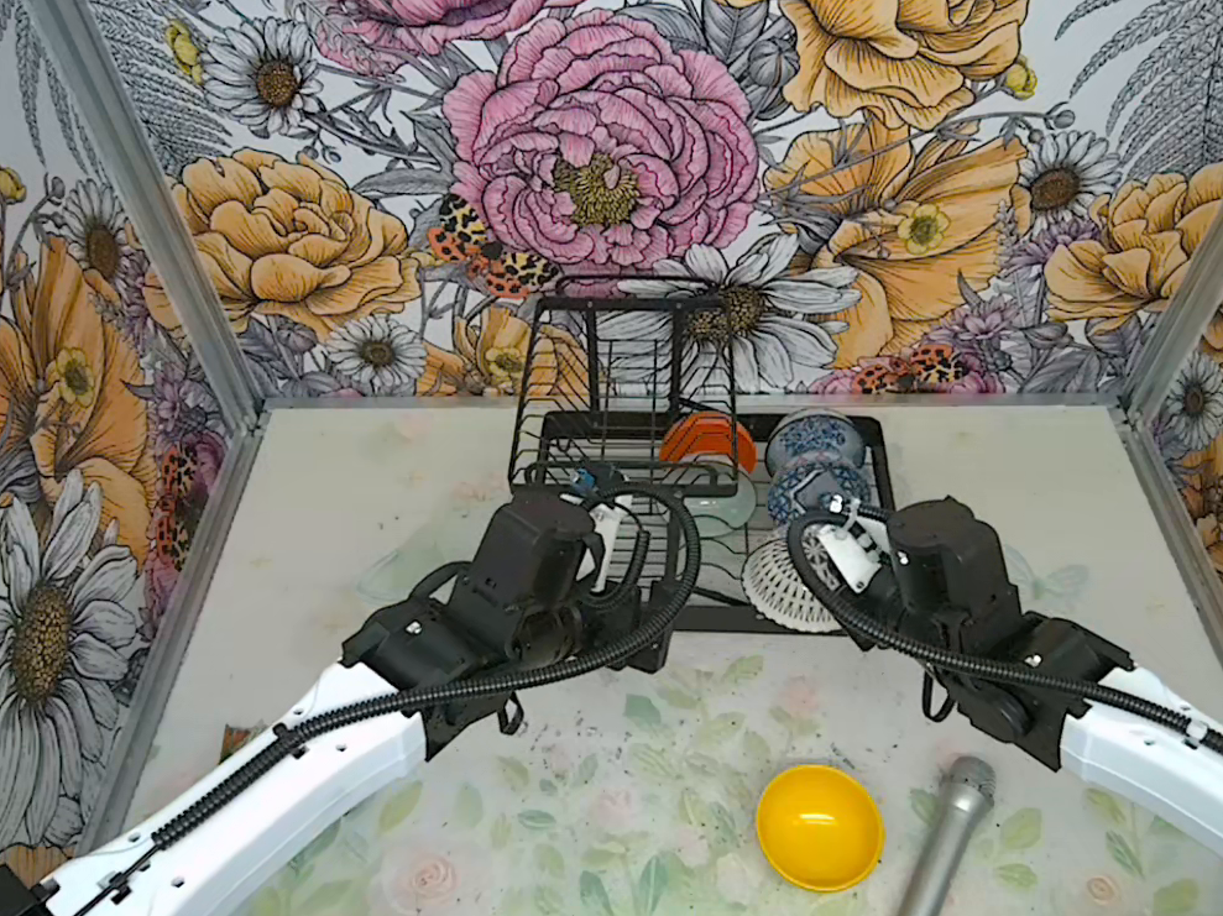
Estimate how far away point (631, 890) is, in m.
0.845
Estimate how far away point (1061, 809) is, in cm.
90.0
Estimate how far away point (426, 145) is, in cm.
99.9
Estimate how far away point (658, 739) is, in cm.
94.0
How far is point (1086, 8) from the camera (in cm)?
90.2
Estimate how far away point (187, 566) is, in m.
1.131
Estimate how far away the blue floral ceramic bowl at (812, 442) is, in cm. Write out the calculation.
Edge pixels: (765, 450), (859, 435)
Physical span ≈ 11.4 cm
Span in pixels = √((859 - 765)² + (450 - 435)²) = 95 px
Focal length ≈ 940 px
Depth = focal length × physical span / span in pixels = 940 × 11.4 / 95 = 112.8 cm
